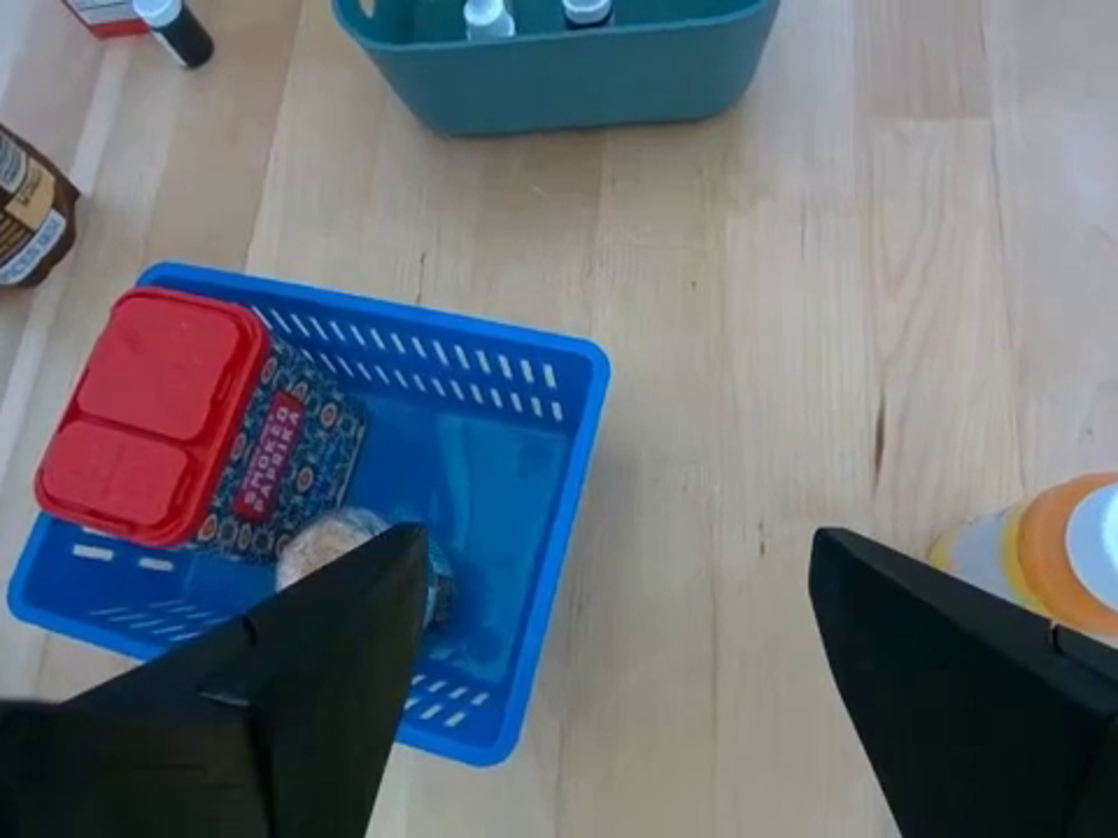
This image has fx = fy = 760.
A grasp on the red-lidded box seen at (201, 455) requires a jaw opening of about 0.06 m.
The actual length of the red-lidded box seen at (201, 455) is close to 0.09 m.
